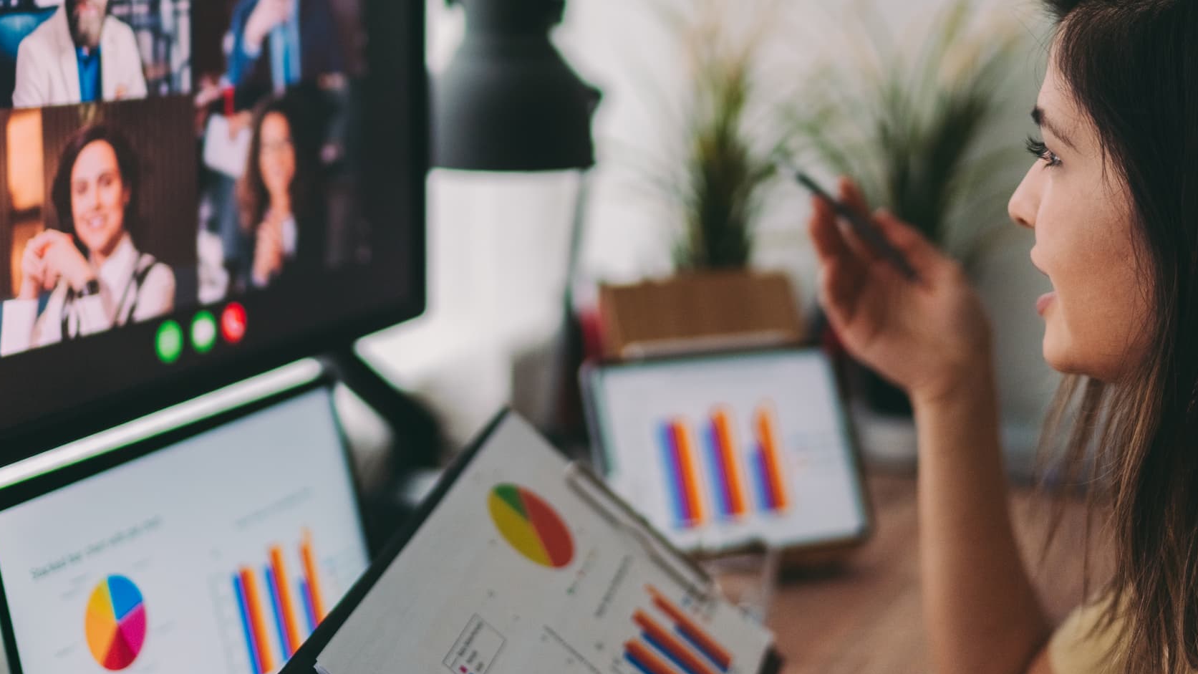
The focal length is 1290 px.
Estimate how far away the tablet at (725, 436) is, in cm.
156.6
